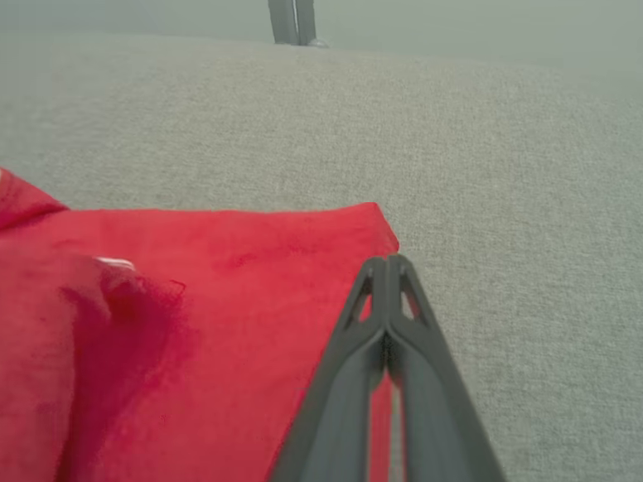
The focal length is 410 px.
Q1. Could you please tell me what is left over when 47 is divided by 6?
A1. The remainder is 5, since 6 times 7 is 42.

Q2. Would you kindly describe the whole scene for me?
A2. A piece of red fabric is spread out on the left, with part of it bunched up and a small white bit showing near the fold. A dark grey two-fingered gripper reaches in from the bottom. The area to the right is mostly clear.

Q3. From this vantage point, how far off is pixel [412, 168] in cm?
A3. 25.1 centimetres

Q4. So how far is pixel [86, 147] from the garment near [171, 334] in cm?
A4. 16.6 centimetres

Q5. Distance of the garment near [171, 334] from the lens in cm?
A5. 17.7 centimetres

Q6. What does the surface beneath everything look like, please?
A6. Grey, with a fine speckled texture

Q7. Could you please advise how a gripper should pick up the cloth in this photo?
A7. Pinch an edge and lift gently.

